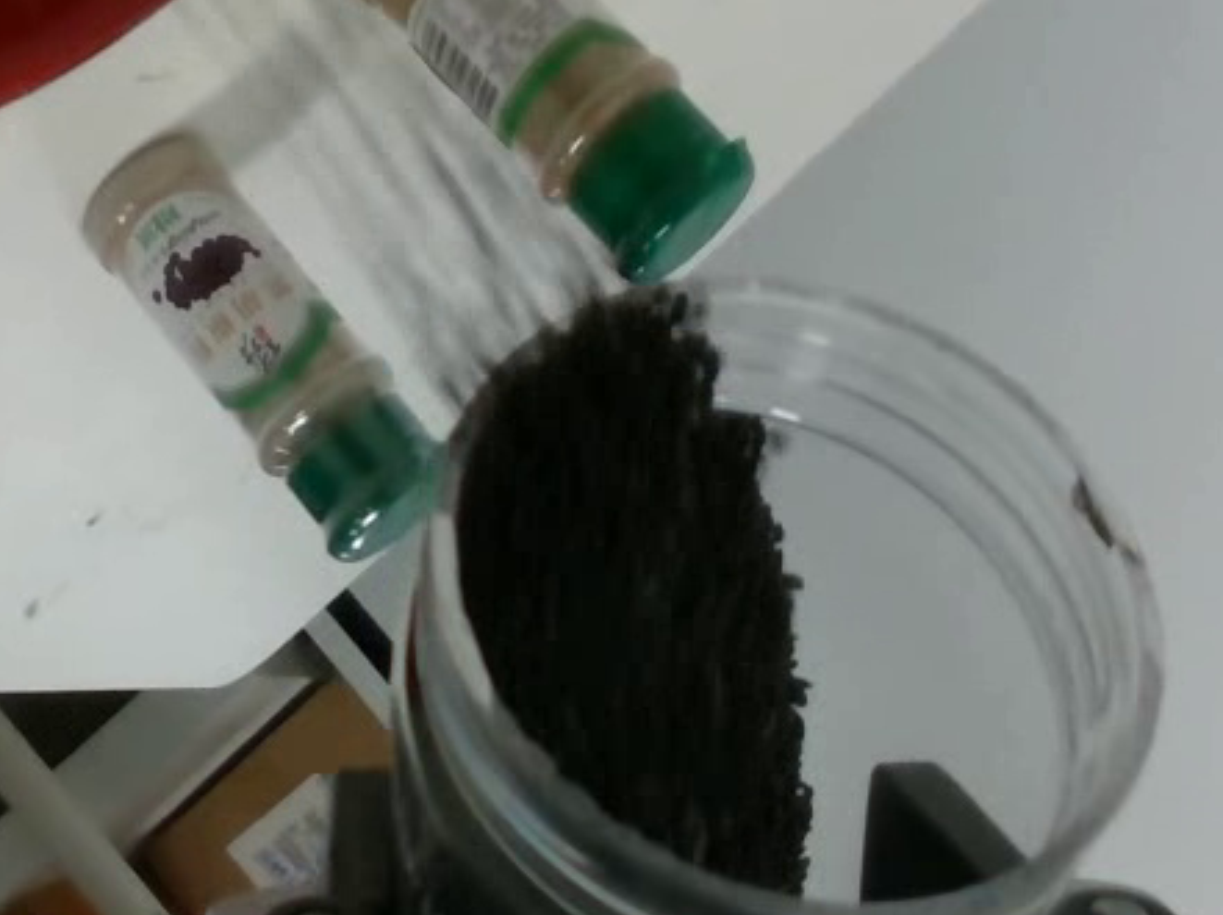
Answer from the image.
(1) Would getting the cardboard box at x=250, y=833 to the small spice bottle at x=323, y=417 involve moving it closer to the camera or farther from the camera?
Solution: closer
(2) Does the small spice bottle have a width below 5.8 centimeters?
Solution: yes
(3) Is the cardboard box at x=250, y=833 down or up from the small spice bottle as it appears in the image?
Solution: down
